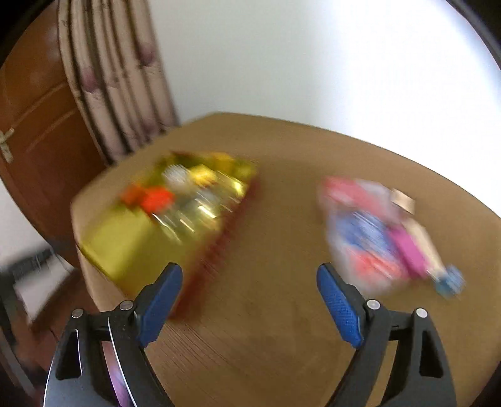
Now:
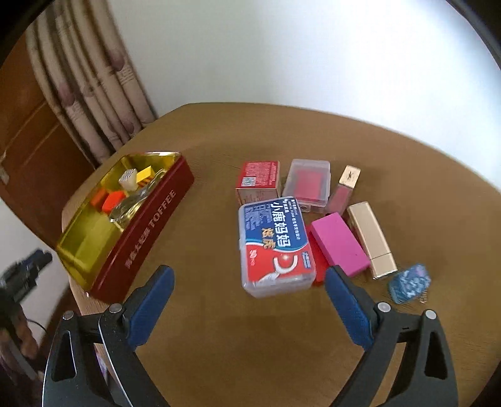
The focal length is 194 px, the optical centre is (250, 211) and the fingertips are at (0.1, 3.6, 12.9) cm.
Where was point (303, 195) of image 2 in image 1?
[378, 214]
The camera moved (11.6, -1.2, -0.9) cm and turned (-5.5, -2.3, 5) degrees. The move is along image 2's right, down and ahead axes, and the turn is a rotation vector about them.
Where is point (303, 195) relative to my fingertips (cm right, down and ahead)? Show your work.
Same point in image 1: (378, 214)
Lens distortion: too large to triangulate
Depth by eye ≈ 21.9 cm
Right of the camera ≈ 6.2 cm
Down from the camera ≈ -1.9 cm
From the fingertips = (right, down, depth) - fingertips = (6.2, -1.9, 21.9) - (0.1, 3.6, 12.9) = (6.1, -5.5, 9.0) cm
Would closing now pinch that exact spot? no
